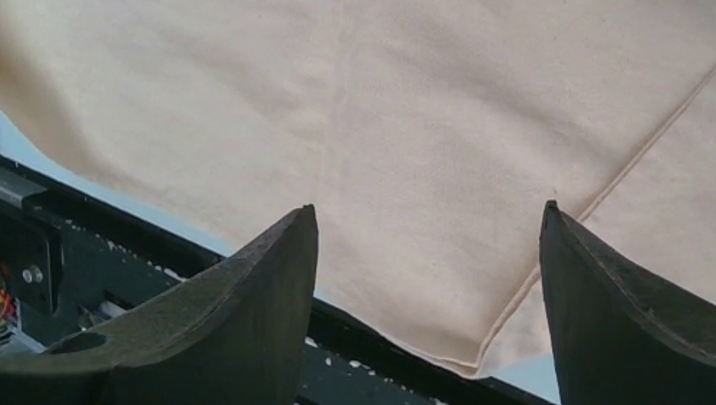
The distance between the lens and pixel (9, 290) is 0.504 m.
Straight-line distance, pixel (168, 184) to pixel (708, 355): 0.356 m.
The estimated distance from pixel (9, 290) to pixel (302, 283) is 0.447 m.
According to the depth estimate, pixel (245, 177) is 0.351 m from the camera.
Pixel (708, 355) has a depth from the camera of 0.064 m.
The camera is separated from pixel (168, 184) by 0.386 m.
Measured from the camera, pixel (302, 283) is 0.135 m away.
